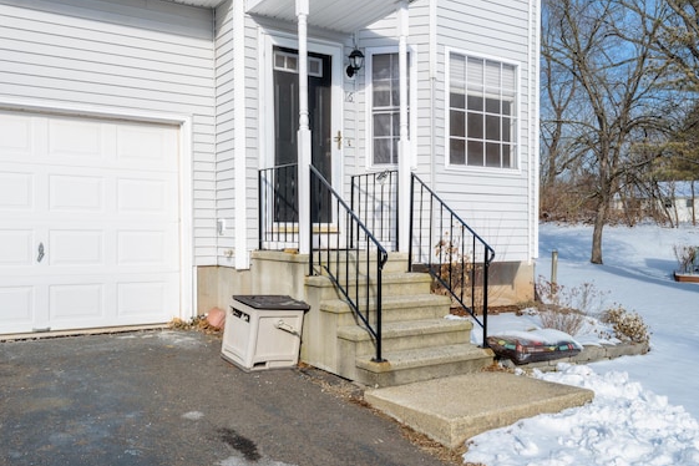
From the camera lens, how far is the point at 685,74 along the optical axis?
1137cm

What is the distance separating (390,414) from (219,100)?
391cm

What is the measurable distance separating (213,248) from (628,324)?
14.4ft

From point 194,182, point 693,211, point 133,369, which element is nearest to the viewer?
point 133,369

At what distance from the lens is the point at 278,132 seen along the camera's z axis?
644 cm

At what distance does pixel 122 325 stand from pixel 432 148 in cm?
393

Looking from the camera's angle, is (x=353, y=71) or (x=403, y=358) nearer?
(x=403, y=358)

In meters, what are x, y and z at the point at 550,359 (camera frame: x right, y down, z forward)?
(1.69, 1.07, 5.25)

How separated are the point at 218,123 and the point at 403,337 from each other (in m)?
3.17

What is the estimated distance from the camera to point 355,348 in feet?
14.8

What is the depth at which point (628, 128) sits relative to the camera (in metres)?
16.2

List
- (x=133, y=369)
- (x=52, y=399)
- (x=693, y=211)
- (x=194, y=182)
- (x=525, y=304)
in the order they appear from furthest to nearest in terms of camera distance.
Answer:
(x=693, y=211) → (x=525, y=304) → (x=194, y=182) → (x=133, y=369) → (x=52, y=399)

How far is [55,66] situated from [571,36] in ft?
49.6

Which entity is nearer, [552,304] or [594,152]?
[552,304]

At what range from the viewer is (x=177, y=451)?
326cm

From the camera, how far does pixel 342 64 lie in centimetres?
689

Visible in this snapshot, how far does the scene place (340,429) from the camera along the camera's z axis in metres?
3.74

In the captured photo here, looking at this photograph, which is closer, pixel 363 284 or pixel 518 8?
pixel 363 284

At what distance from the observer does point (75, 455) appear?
3134mm

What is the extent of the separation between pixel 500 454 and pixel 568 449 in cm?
39

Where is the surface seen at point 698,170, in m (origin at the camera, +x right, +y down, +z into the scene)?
(6.47, -1.17, 11.58)

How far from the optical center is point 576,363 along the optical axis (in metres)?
5.56

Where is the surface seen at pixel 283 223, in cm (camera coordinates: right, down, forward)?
(-68, -10, 633)
